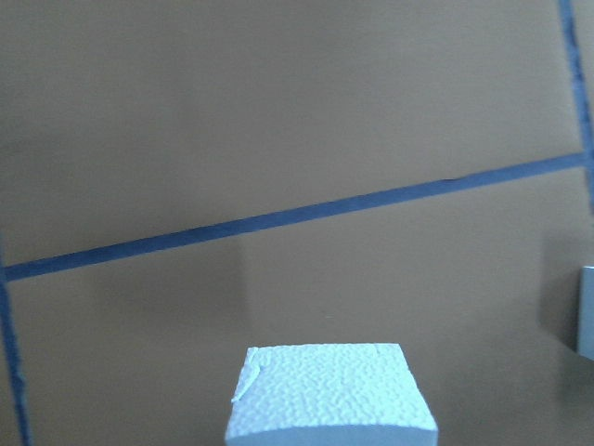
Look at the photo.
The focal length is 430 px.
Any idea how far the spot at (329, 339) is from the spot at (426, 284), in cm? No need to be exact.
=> 8 cm
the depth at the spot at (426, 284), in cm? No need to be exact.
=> 29 cm
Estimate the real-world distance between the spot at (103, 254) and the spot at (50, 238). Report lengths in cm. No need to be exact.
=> 4 cm
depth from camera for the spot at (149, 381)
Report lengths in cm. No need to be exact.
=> 28 cm
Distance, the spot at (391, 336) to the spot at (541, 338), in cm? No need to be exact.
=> 11 cm
